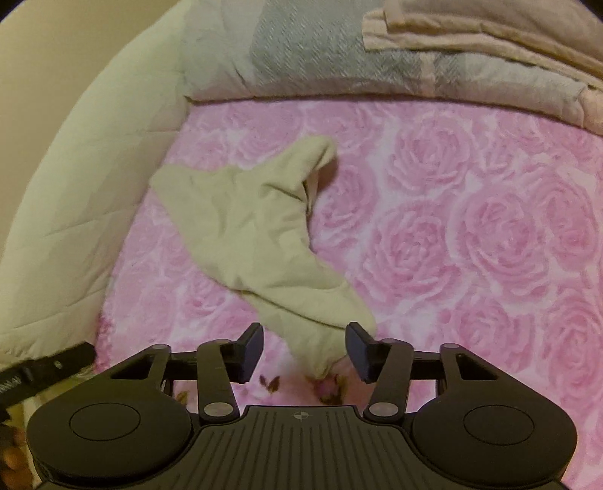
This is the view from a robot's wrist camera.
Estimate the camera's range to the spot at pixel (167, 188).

Approx. 49.1 centimetres.

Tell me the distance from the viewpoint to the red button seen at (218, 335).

This photo doesn't show any red button.

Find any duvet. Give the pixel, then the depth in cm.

(75, 189), 41.0 centimetres

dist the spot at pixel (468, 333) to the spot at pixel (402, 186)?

Approx. 19.9 centimetres.

